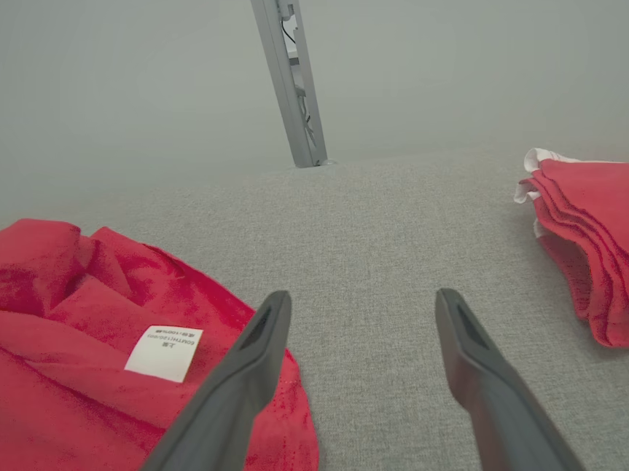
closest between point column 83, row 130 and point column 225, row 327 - point column 225, row 327
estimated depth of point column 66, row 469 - 140 mm
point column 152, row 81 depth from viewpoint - 684 mm
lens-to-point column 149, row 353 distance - 169 mm
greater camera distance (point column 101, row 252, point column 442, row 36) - point column 442, row 36
